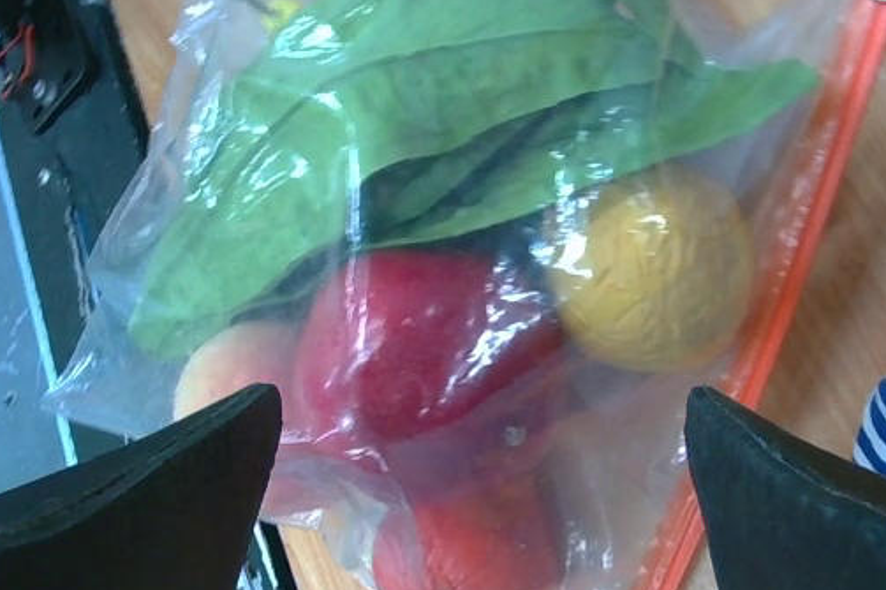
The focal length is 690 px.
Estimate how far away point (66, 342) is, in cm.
40.1
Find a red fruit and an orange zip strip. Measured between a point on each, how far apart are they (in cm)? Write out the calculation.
Red fruit: at (469, 557), depth ≈ 19.3 cm
Orange zip strip: at (841, 108), depth ≈ 18.3 cm
Offset in the image plane ≈ 16.0 cm
Depth offset = 19.3 - 18.3 = 1.0 cm
Straight-line distance = sqrt(offset in the image plane^2 + depth offset^2) = sqrt(16.0^2 + 1.0^2) = 16.0 cm
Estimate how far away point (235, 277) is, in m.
0.199
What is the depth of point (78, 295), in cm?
39.8
